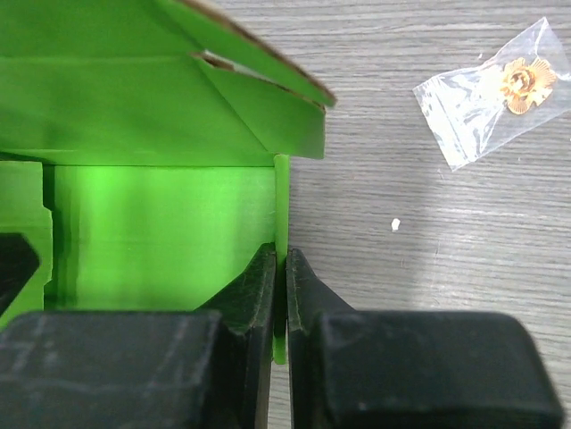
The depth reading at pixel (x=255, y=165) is 16.0cm.
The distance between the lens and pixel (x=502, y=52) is 15.2cm.
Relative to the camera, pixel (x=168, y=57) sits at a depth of 6.5cm.
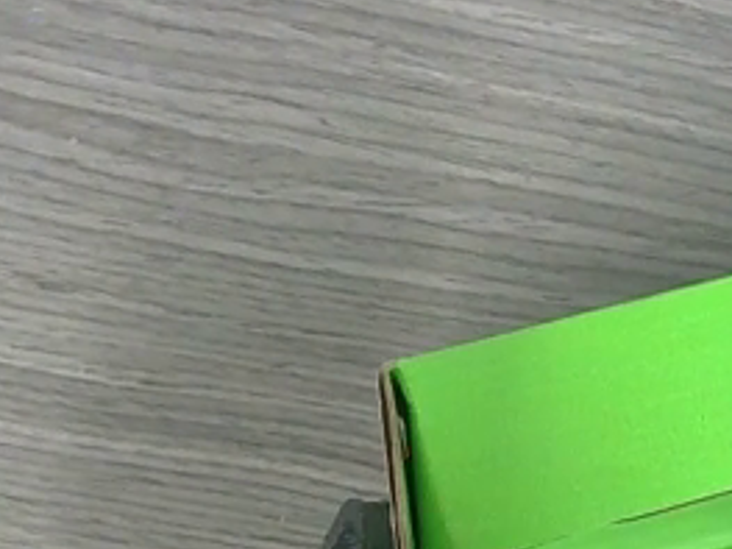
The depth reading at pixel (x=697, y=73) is 20.4cm.
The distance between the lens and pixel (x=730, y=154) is 20.1cm.
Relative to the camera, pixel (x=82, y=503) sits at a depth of 18.2cm.
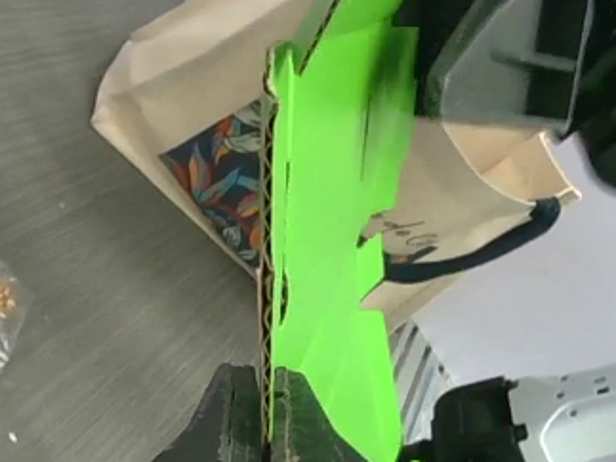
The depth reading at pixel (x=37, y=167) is 49.3cm.
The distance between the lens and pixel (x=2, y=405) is 37.6cm.
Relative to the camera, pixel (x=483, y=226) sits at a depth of 53.3cm.
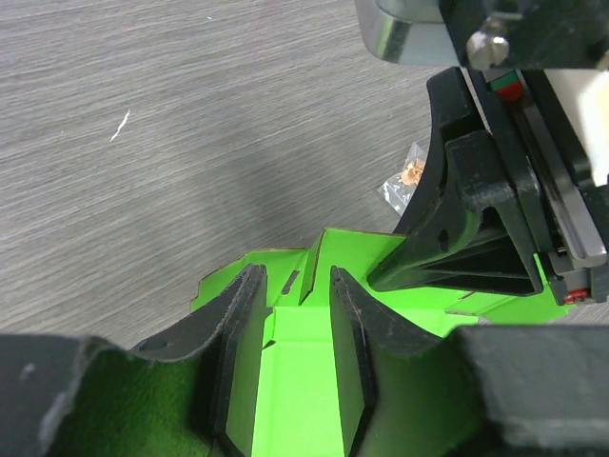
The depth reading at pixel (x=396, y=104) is 33.0cm.
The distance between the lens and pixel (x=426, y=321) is 27.0cm.
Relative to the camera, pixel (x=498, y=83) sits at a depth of 10.1cm.
